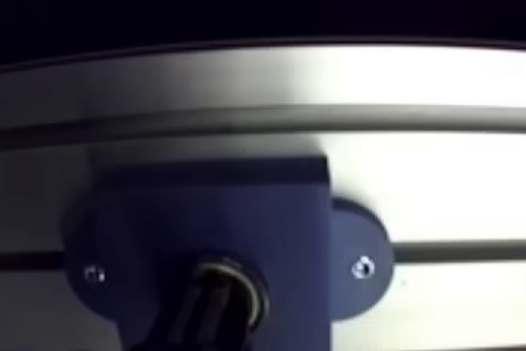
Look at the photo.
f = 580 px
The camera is 183 mm above the table.
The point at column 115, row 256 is 25 mm above the table.
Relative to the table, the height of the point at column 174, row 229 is 25 mm.
